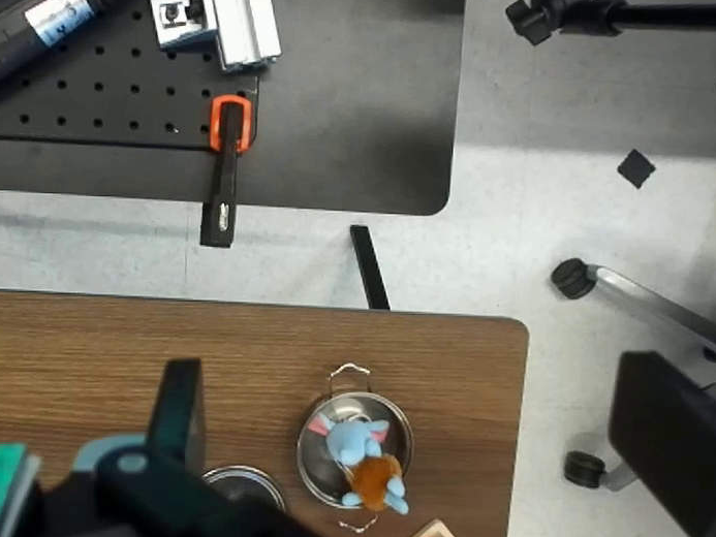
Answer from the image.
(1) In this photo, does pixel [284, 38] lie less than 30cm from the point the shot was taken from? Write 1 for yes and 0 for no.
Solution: 0
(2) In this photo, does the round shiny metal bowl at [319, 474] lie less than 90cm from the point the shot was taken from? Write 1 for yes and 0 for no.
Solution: 1
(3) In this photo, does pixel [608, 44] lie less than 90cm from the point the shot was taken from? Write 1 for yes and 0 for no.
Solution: 0
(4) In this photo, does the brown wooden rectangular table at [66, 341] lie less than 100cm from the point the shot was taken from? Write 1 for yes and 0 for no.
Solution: 1
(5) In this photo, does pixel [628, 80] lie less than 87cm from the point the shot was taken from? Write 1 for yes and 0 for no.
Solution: 0
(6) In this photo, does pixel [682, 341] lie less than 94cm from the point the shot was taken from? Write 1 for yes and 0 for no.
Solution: 0
